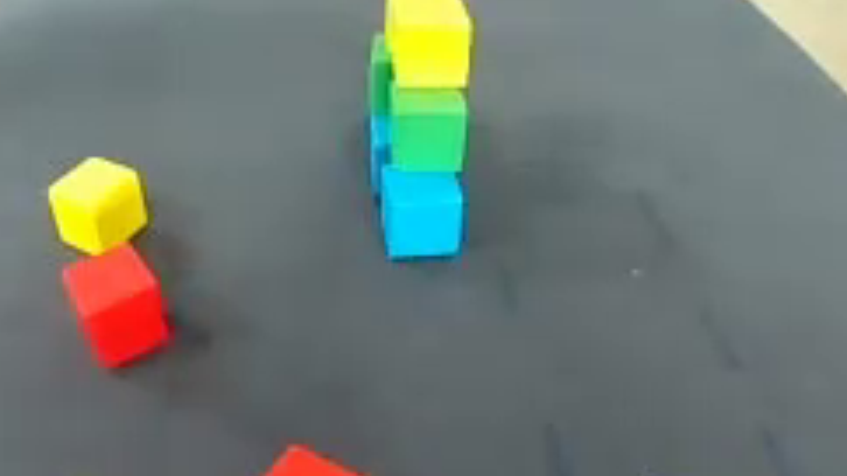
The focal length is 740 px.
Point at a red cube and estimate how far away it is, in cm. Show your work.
Pixel: (110, 288)
Opposite edges: (97, 255), (142, 354)
Size in pixels = sqrt((142 - 97)**2 + (354 - 255)**2) = 109 px
Real size ~ 4.1 cm
Depth = focal length * real size / size in pixels = 740 * 4.1 / 109 = 27.8 cm
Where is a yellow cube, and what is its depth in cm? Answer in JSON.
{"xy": [103, 197], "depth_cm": 29.8}
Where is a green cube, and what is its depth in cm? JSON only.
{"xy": [428, 113], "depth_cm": 29.4}
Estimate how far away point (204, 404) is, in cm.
25.4
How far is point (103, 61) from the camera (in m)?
0.464
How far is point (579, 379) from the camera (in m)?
0.265
